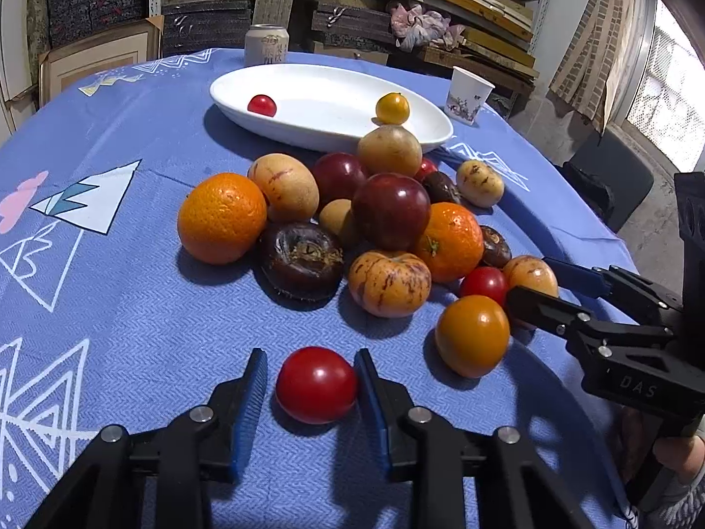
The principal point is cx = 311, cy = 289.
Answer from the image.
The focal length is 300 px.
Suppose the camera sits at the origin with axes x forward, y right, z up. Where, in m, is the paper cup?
0.341, 0.239, 0.284
